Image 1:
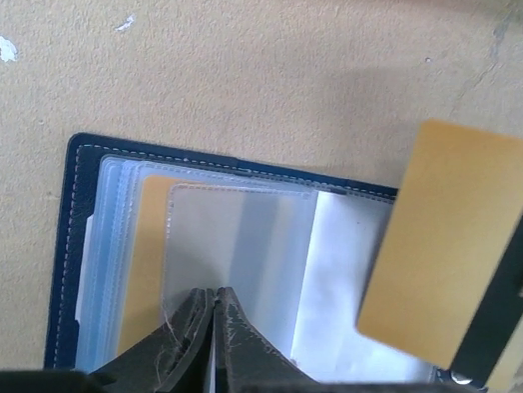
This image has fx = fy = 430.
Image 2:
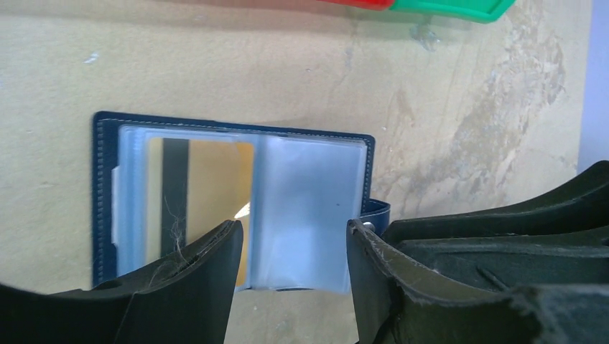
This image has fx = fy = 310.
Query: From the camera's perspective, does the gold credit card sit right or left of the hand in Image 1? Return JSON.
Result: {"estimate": "right"}
